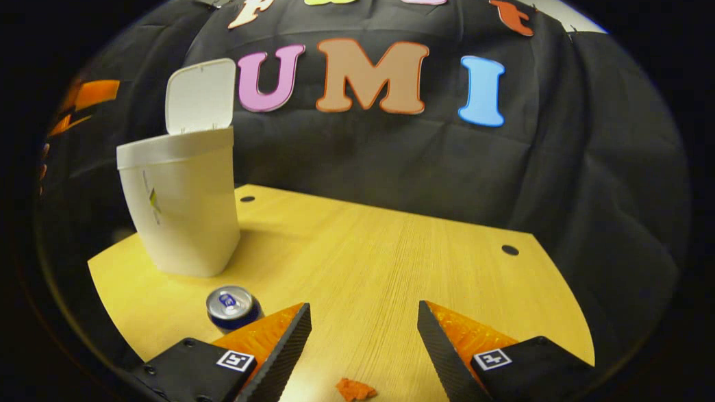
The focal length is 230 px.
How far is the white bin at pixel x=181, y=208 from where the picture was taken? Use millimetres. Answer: About 263 mm
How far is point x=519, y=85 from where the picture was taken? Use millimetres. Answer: About 519 mm
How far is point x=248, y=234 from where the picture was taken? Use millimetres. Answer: About 476 mm
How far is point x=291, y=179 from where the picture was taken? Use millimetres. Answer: About 839 mm
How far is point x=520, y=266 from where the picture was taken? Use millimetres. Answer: About 404 mm
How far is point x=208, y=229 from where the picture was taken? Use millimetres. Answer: About 310 mm
